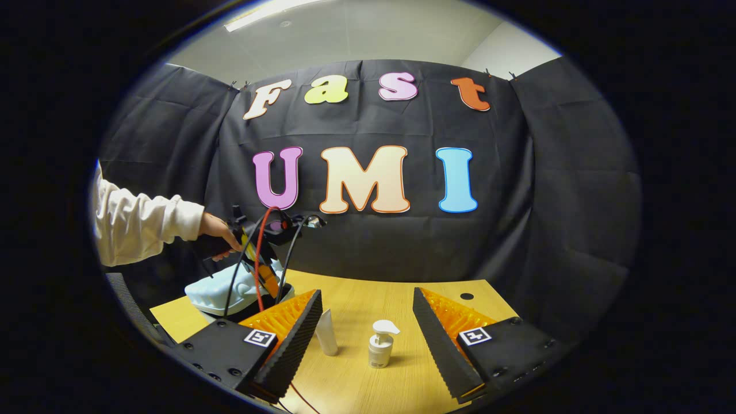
- Is the distance from the camera to point (509, 168) greater than the distance to point (235, 172)? Answer yes or no.
- no
- Is the distance from the camera to point (354, 306) greater than the distance to point (354, 241)? Answer yes or no.
- no
- Is the distance from the camera to point (411, 292) greater than the distance to point (325, 119)? Answer yes or no.
- no
- Find the depth of point (383, 225).
- 717 millimeters
